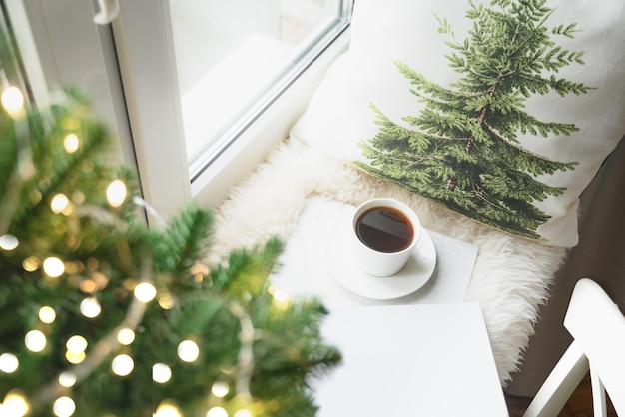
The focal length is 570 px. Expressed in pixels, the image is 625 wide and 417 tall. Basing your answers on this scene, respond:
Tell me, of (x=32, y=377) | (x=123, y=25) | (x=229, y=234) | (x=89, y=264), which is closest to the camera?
(x=32, y=377)

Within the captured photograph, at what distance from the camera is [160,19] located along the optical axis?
0.58 metres

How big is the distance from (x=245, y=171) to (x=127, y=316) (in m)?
0.54

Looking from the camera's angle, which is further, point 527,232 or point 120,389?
point 527,232

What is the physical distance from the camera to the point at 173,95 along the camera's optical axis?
0.65 meters

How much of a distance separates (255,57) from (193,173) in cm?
22

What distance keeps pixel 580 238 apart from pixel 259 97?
60 cm

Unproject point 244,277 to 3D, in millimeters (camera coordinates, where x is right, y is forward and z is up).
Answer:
(-43, 361, -43)

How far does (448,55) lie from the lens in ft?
2.23

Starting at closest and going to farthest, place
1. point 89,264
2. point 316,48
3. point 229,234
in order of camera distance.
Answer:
point 89,264
point 229,234
point 316,48

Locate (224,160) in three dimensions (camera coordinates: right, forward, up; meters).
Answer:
(-0.12, 0.81, 0.07)

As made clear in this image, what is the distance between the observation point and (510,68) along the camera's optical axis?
66 centimetres

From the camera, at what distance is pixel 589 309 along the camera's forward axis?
59cm

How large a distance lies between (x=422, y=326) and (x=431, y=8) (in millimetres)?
376

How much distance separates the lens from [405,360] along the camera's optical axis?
66cm

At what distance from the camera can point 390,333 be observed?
678mm

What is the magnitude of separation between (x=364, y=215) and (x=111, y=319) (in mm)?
436

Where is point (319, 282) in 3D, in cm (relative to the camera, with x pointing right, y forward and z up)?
(1, 73, -9)

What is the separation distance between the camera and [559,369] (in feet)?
2.13

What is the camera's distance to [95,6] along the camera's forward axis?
0.51 meters

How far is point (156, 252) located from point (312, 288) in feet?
1.26

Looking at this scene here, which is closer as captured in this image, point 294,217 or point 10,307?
point 10,307
